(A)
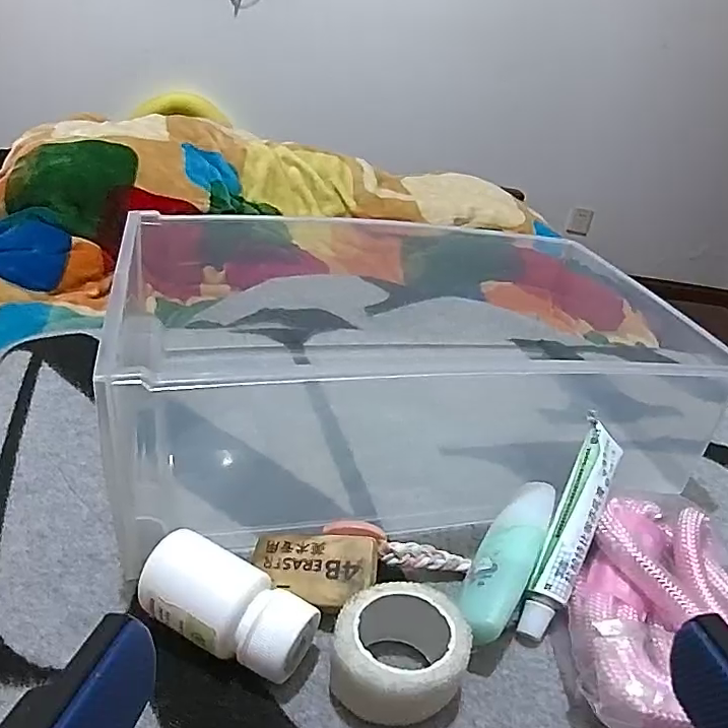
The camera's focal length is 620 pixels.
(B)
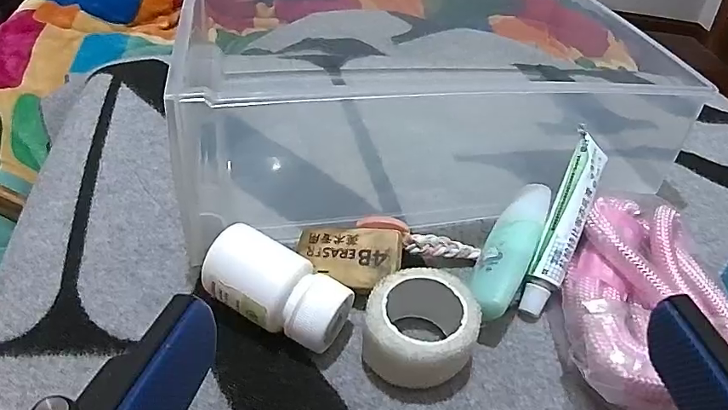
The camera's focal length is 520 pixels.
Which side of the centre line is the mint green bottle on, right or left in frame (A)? Right
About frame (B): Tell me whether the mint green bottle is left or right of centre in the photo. Right
